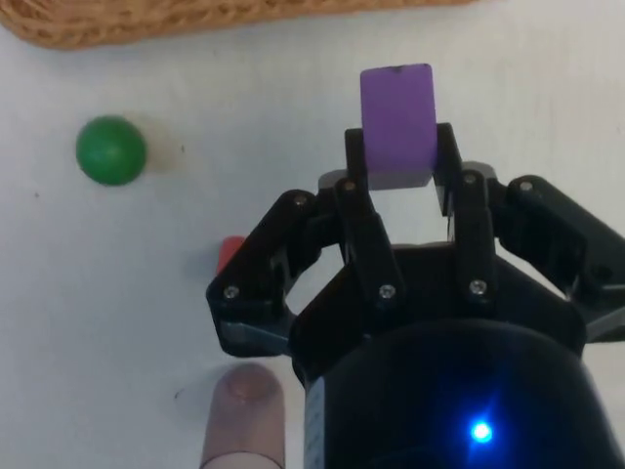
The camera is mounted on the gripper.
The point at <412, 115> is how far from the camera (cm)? 20.4 cm
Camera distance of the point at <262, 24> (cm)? 37.5 cm
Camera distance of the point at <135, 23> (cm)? 31.2 cm
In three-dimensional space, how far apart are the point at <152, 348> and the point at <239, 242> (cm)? 14.8 cm
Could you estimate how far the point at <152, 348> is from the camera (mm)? 522 mm
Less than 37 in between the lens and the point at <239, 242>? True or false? true
